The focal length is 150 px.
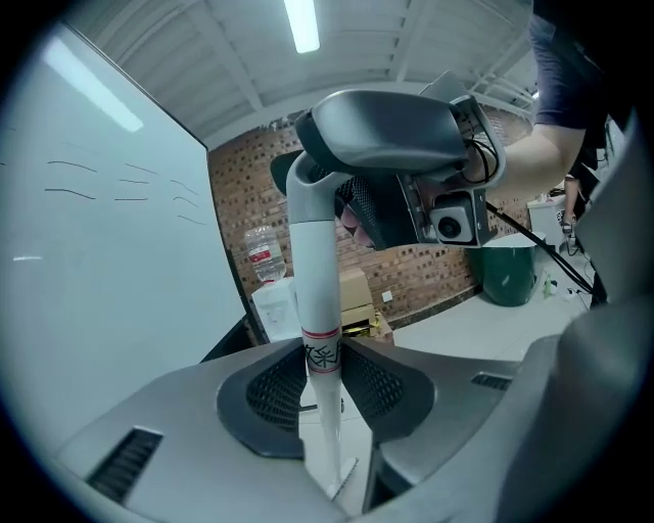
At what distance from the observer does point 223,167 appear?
1341 millimetres

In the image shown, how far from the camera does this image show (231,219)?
1.384 m

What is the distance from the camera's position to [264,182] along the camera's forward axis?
4.381ft

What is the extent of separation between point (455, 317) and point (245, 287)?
209.0cm

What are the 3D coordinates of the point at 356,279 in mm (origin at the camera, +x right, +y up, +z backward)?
(239, -170, -1043)

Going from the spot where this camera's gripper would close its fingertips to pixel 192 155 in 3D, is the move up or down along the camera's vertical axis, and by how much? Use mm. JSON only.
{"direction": "up", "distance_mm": 478}

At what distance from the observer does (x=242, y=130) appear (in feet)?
4.256

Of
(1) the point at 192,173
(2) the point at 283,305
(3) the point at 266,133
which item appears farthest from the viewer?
(3) the point at 266,133

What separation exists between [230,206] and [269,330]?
121.3cm

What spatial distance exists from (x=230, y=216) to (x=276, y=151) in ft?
2.555

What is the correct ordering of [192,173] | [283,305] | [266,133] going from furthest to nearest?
[266,133]
[283,305]
[192,173]

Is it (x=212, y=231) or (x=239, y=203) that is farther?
(x=239, y=203)

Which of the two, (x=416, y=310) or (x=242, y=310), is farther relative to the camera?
(x=416, y=310)

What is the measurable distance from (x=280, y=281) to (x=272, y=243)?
0.291m

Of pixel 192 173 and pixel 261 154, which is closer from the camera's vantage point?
pixel 192 173

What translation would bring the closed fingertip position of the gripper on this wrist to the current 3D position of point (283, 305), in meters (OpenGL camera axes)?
(-0.275, -0.308, -0.929)

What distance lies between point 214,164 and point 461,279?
2.950 meters

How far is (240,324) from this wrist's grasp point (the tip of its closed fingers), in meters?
0.613

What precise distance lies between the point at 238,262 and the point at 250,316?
0.924 m

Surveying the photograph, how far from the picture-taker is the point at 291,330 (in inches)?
41.50

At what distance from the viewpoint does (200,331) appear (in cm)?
34.8

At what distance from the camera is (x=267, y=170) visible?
4.340 ft

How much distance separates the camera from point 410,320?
135.1 centimetres

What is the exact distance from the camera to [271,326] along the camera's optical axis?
1068 millimetres

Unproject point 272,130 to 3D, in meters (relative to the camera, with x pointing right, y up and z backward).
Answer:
(-0.502, 1.278, -1.283)

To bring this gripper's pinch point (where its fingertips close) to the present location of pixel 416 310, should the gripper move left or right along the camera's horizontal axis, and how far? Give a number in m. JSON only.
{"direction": "right", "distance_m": 0.949}

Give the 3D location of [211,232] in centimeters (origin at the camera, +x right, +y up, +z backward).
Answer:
(-44.8, 9.1, -54.5)
